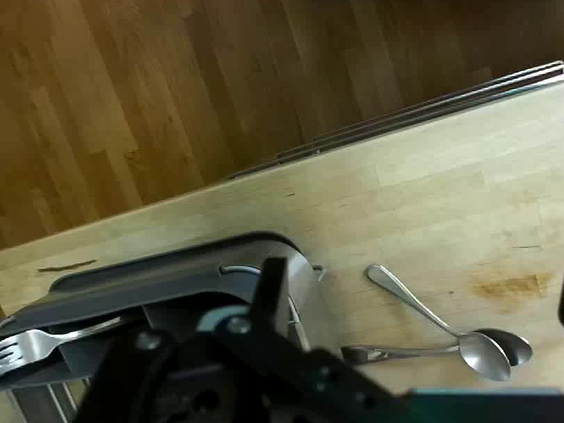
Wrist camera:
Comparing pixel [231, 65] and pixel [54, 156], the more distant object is pixel [54, 156].
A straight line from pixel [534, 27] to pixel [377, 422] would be 1332 mm long.
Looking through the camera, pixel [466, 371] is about 494 mm away.
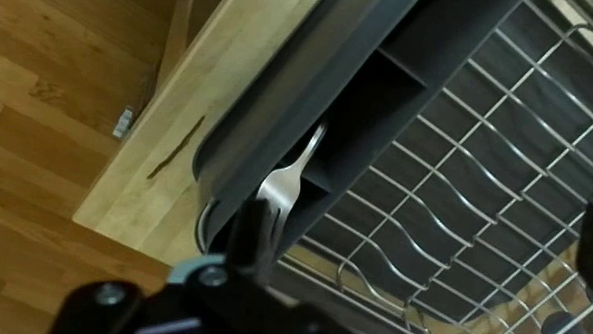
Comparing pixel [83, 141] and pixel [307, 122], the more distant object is pixel [83, 141].
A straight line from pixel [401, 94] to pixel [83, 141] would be 1280 mm long.
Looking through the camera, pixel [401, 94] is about 370 mm away.
